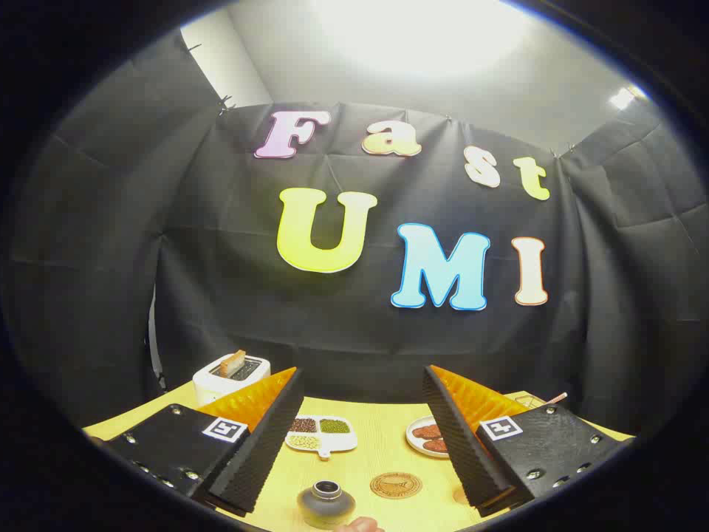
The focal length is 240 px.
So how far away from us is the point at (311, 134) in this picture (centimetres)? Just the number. 80.8
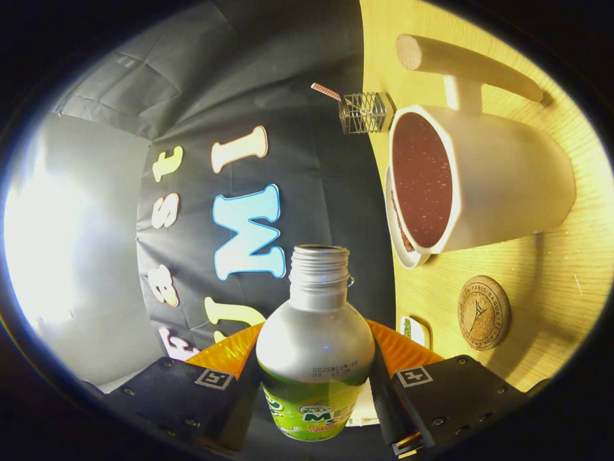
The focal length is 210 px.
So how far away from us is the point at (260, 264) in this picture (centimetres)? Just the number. 69.6
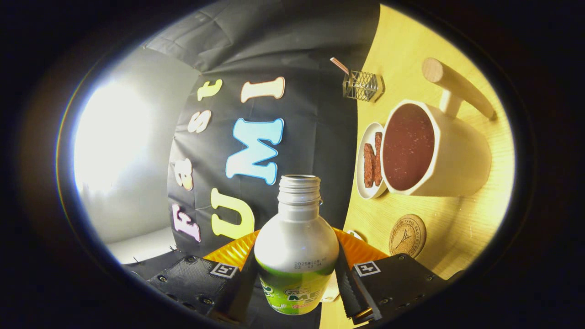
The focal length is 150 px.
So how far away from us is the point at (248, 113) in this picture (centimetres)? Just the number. 72.4
